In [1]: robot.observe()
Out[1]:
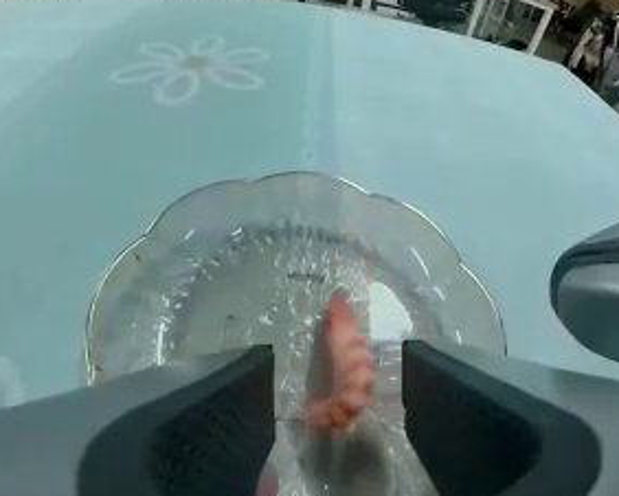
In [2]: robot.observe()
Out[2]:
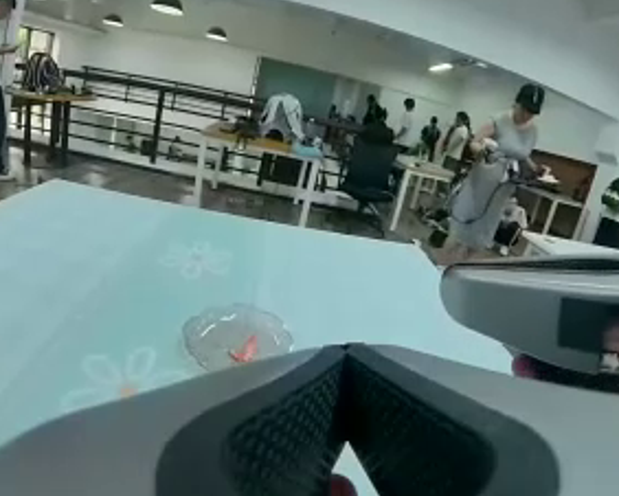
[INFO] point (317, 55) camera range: 457cm.
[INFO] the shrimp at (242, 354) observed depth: 49cm.
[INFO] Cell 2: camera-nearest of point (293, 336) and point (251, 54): Point (293, 336).
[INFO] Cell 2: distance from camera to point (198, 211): 94cm.
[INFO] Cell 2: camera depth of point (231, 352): 49cm.
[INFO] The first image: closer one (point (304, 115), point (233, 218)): Point (233, 218).
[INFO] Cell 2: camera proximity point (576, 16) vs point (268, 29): Point (576, 16).
